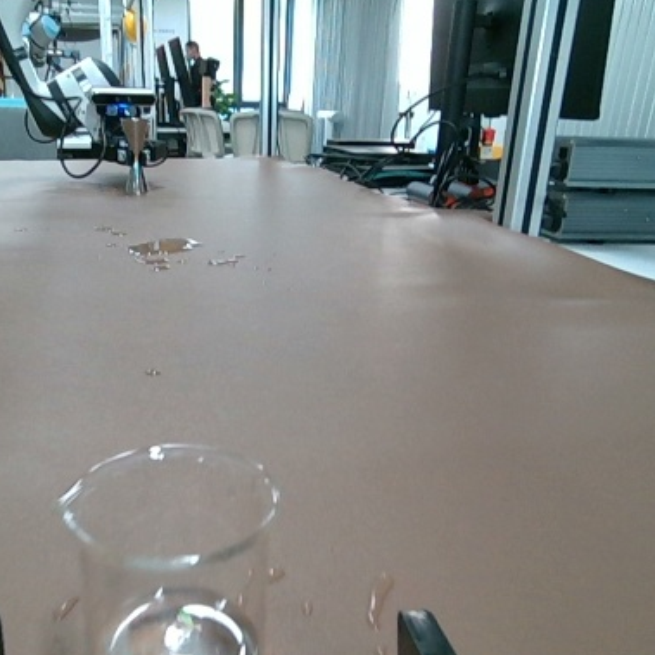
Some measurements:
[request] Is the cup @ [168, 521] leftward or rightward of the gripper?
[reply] Should be left.
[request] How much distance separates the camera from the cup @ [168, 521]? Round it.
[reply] Close to 25cm.
